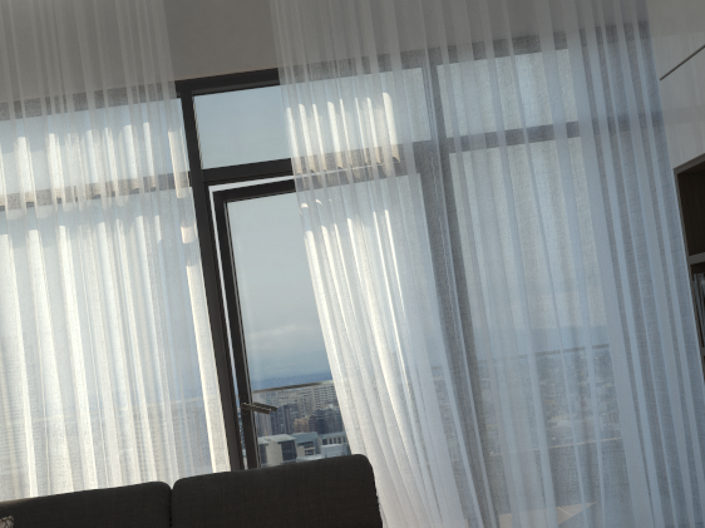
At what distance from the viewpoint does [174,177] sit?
5096 mm

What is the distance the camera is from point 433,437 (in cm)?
502

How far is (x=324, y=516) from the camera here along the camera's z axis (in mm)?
3373

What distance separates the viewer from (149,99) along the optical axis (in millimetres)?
5096

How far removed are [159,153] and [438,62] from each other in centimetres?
135

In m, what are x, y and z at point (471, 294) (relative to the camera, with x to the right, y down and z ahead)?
(0.55, 0.14, 5.16)

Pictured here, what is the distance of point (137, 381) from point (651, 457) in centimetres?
239

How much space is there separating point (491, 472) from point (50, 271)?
2228mm

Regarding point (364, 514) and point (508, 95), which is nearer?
point (364, 514)

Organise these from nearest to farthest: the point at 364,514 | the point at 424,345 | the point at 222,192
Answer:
the point at 364,514 < the point at 424,345 < the point at 222,192

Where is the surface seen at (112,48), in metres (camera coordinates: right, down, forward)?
(-1.13, -1.01, 5.23)

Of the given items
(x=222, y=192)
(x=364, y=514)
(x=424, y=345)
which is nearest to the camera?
(x=364, y=514)

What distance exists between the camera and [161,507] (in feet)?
11.2

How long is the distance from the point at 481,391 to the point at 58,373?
76.6 inches

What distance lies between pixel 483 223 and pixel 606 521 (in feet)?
4.89

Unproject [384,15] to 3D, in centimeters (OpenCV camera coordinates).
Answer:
(14, -114, 518)

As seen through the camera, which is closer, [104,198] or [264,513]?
[264,513]

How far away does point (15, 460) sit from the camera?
5002 millimetres

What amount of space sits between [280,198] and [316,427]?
115 centimetres

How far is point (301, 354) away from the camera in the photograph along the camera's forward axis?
5488 millimetres

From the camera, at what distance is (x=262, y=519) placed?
337cm

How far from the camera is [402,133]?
513 cm

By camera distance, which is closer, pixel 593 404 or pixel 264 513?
pixel 264 513
